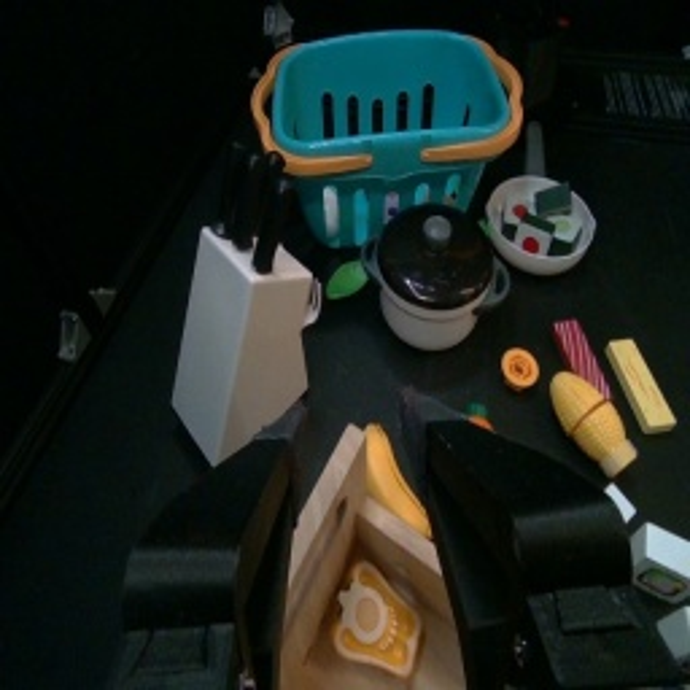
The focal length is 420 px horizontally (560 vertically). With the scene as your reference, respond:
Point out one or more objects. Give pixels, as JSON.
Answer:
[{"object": "knife block", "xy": [241, 330]}]

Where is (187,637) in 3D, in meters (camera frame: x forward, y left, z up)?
(0.068, 0.026, -0.035)

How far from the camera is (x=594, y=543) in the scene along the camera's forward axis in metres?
0.07

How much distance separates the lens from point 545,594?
0.07 m

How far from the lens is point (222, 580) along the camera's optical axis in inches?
2.72

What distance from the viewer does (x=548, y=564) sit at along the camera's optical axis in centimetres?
7.1

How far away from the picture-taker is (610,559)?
0.07m

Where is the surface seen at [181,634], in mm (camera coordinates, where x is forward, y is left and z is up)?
(68, 27, -35)

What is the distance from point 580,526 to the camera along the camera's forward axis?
7.2cm

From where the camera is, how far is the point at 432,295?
0.37m

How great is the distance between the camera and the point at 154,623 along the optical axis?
68 mm
